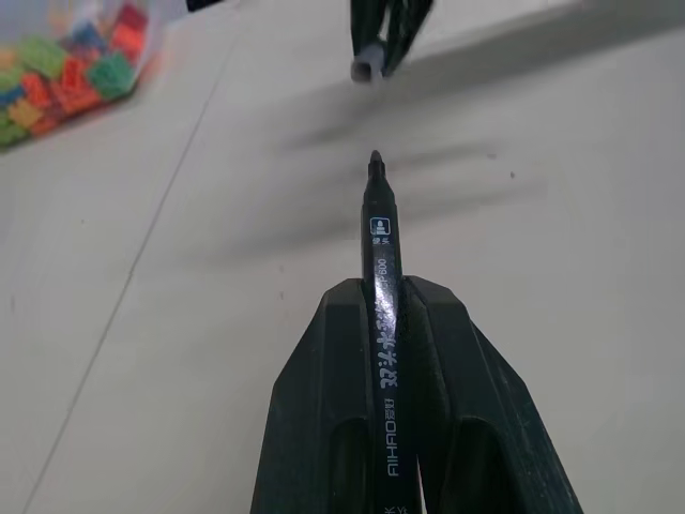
Input: Would you say the marker at pixel (379, 245) sits under 20 cm away from the camera? Return a boolean.
Output: true
Input: Would you say the spot at pixel (333, 329) sits under 4 cm away from the camera? Return a boolean.
Output: false
Input: Would you say the spot at pixel (624, 493) sits under 20 cm away from the camera? Return a boolean.
Output: true
Input: Would you say the spot at pixel (5, 71) sits under 30 cm away from the camera? Return a boolean.
Output: false
